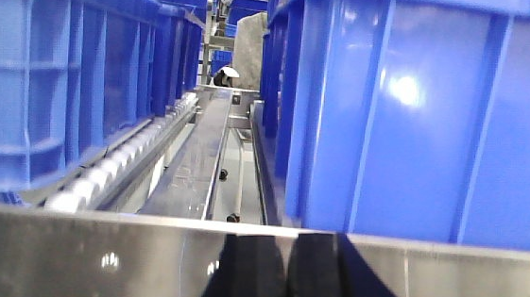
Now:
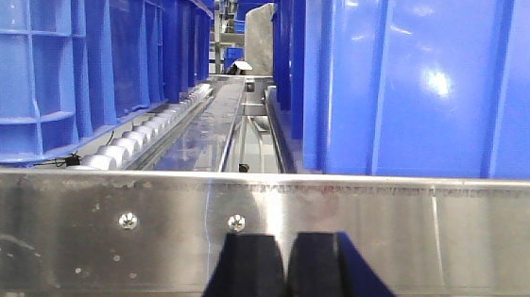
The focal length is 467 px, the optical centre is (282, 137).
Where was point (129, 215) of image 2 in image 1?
[112, 256]
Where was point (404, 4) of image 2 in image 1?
[392, 71]
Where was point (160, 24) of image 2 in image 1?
[152, 40]
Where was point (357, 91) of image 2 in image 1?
[341, 151]
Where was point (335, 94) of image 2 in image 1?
[320, 152]
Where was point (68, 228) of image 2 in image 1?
[51, 266]
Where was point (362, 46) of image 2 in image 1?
[348, 110]
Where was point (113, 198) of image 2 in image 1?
[98, 239]
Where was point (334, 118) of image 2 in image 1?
[317, 174]
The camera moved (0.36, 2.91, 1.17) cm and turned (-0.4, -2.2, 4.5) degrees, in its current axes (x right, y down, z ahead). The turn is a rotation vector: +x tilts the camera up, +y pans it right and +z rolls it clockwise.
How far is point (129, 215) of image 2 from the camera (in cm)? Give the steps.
In image 1: (112, 256)
Lens distortion: small
Corrected for the turn = (112, 256) rotated by (0.4, 2.2, -4.5) degrees = (142, 263)
Parallax in y = 263 - 215 = 48 px
Pixels from centre = 263 - 137 = 126 px
Depth = (focal length * move down - pixels from centre * move ahead) / parallax = (467 * 2.91 - 126 * 1.17) / 48 = (1358.97 - 147.42) / 48 = 1211.55 / 48 = 25.2 cm
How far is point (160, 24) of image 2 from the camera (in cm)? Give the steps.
In image 1: (152, 40)
Lens distortion: small
Corrected for the turn = (152, 40) rotated by (0.4, 2.2, -4.5) degrees = (164, 47)
Parallax in y = 47 - 24 = 23 px
Pixels from centre = 47 - 137 = -90 px
Depth = (focal length * move down - pixels from centre * move ahead) / parallax = (467 * 2.91 - (-90) * 1.17) / 23 = (1358.97 - (-105.3)) / 23 = 1464.27 / 23 = 63.7 cm
